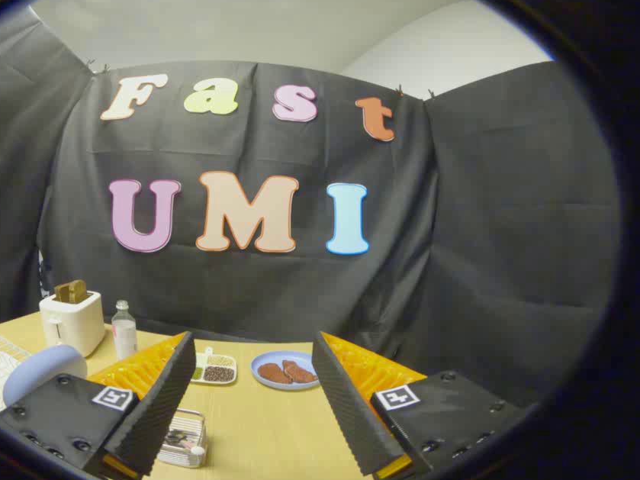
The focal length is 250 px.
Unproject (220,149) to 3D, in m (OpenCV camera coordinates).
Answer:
(-0.367, -0.404, 0.852)

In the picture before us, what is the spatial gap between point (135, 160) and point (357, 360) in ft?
3.489

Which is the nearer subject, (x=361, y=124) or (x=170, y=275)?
(x=170, y=275)

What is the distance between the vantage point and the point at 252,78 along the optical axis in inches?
36.15

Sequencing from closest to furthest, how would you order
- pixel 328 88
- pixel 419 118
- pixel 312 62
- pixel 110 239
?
pixel 110 239, pixel 328 88, pixel 419 118, pixel 312 62

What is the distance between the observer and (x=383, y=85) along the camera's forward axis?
54.47 inches

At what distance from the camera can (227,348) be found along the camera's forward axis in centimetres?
63.9

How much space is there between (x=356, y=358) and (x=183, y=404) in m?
0.474

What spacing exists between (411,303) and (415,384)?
101.9cm

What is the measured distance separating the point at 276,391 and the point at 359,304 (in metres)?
0.544

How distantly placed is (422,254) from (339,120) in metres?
0.764

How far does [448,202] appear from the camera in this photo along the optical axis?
1011mm

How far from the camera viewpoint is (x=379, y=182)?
3.390ft

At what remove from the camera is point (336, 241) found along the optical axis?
94.7 cm

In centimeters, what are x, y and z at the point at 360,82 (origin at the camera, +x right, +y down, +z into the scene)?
(27.5, -94.5, 106.8)

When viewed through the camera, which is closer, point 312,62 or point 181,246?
point 181,246

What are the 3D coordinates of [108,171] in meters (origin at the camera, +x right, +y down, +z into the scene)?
(-0.829, -0.329, 0.703)

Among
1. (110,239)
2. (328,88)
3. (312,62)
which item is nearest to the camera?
(110,239)

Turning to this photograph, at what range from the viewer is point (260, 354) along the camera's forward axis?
58.6 centimetres

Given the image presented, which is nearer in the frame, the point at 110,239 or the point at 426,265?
the point at 110,239

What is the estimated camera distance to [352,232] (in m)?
0.967

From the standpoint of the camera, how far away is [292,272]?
2.934 ft

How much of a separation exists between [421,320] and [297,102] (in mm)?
1215
